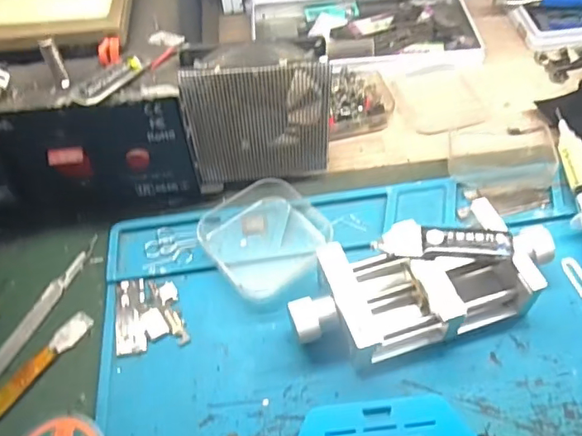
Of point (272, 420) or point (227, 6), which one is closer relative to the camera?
point (272, 420)

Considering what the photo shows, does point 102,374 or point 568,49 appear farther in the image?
point 568,49

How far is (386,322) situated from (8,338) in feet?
0.64

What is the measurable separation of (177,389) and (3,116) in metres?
0.16

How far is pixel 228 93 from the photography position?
0.28 m

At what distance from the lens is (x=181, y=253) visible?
0.991 feet

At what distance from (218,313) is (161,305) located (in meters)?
0.03

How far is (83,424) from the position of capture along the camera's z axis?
0.765 feet

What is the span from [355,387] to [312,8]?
32.4 cm

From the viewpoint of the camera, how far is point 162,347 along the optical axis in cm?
26.8

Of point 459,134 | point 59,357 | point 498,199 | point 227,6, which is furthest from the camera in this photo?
point 227,6

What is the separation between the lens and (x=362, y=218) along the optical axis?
31.1cm

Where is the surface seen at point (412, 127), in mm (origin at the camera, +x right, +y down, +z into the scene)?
(84, -63, 362)

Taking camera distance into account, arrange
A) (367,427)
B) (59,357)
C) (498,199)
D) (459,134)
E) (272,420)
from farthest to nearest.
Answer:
(459,134) > (498,199) > (59,357) > (272,420) > (367,427)

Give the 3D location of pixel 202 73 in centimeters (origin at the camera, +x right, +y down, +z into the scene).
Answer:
(-4.5, -7.4, 26.5)

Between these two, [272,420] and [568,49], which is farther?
[568,49]

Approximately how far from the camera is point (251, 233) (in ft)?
1.00

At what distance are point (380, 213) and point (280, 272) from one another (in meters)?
0.07

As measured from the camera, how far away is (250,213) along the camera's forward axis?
314mm

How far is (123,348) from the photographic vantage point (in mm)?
267

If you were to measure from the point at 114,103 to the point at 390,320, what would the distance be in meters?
0.17

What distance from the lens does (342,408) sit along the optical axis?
22.4 centimetres

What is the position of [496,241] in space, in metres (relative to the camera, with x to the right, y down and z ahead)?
(0.101, 0.012, 0.255)
